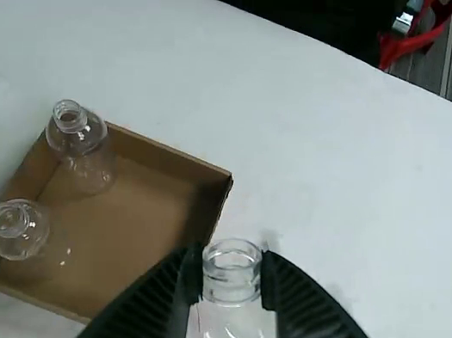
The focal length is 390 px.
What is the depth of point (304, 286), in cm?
11.3
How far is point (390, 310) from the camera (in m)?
0.369
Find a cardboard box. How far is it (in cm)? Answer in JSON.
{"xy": [162, 205], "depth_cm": 36.9}
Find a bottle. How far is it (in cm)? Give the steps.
Position in the image: (77, 137)
Edges: (62, 159), (107, 128)
Apparent span = √((107 − 62)² + (159 − 128)²) = 55 px
Real span ≈ 4.1 cm
Distance from the camera = focal length × real span / apparent span = 390 × 4.1 / 55 = 29.1 cm
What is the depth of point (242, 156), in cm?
40.2
